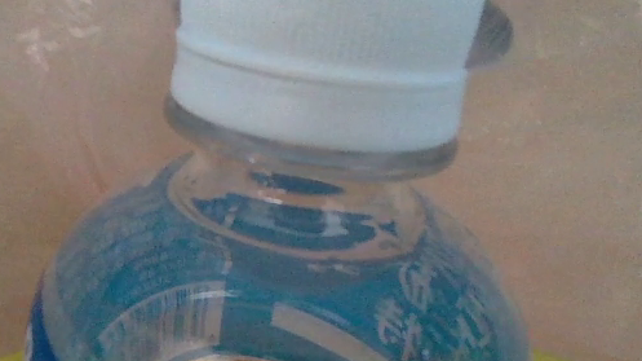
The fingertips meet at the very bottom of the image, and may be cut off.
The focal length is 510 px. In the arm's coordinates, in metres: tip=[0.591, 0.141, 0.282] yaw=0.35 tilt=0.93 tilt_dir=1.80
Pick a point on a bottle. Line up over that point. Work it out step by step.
Bottle: at (273, 311)
Where the gripper would land: (263, 356)
Error right in the picture ≈ -0.003 m
Error up in the picture ≈ 0.002 m
Picture right, in the arm's axes = (cos(yaw), sin(yaw)) = (cos(0.35), sin(0.35)) = (0.939, 0.343)
Picture up, in the arm's axes = (-sin(yaw), cos(yaw)) = (-0.343, 0.939)
Move = error right × picture right + error up × picture up = -0.003 × (0.939, 0.343) + 0.002 × (-0.343, 0.939) = (-0.004, 0.001) m
Target = tip + move = (0.591, 0.141) + (-0.004, 0.001) = (0.587, 0.142) m
Distance to move = √((-0.004)² + 0.001²) = 0.004 m
Lined up before moving (within 0.02 m)? 0.004 < 0.02, so yes
